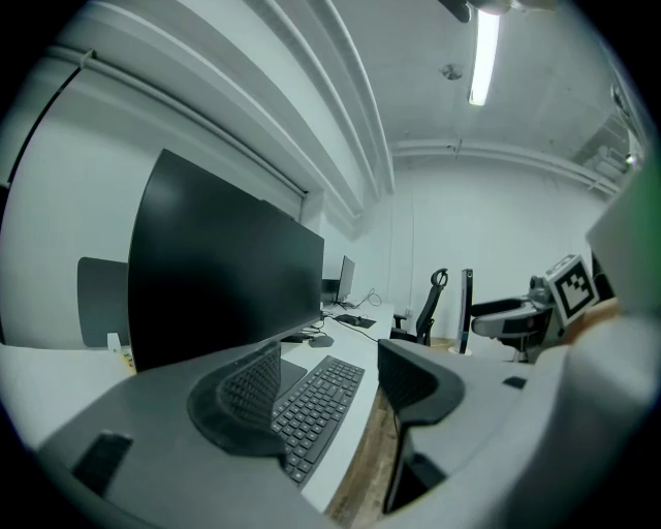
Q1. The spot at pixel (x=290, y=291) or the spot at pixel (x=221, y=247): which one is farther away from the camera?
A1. the spot at pixel (x=290, y=291)

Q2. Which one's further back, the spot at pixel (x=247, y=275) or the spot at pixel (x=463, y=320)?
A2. the spot at pixel (x=463, y=320)

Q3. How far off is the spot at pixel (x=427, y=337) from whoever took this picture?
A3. 119.6 cm

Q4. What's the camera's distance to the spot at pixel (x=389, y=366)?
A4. 7.5 cm

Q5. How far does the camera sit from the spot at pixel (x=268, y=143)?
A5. 78.6 cm

